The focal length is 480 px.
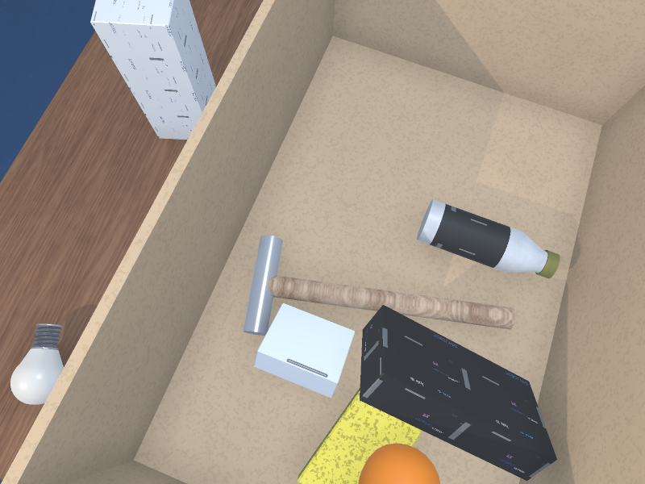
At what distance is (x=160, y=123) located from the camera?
580mm

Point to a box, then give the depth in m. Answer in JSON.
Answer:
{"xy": [305, 349], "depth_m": 0.485}

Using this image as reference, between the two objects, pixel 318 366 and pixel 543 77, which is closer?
pixel 318 366

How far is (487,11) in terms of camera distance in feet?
1.769

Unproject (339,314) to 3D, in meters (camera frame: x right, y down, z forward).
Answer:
(0.020, 0.083, 0.546)

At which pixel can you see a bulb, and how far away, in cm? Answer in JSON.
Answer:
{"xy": [39, 367], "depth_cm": 48.1}

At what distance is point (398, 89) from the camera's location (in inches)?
25.25

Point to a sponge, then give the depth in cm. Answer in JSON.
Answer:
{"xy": [355, 444], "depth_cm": 47.7}

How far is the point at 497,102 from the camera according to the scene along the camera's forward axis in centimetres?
63.9

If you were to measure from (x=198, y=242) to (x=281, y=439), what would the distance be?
0.747 feet

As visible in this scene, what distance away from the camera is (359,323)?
0.543 meters

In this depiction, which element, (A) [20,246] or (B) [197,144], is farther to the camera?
(A) [20,246]

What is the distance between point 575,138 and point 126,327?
0.582 metres

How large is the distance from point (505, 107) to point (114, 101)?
1.704 ft

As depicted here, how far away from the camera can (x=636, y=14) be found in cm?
47.9

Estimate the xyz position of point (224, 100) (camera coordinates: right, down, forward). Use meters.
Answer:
(-0.079, -0.114, 0.385)

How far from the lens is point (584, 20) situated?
1.656 ft

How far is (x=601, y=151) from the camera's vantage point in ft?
1.979

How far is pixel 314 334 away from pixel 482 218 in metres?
0.230

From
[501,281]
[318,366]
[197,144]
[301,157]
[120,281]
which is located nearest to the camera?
[120,281]
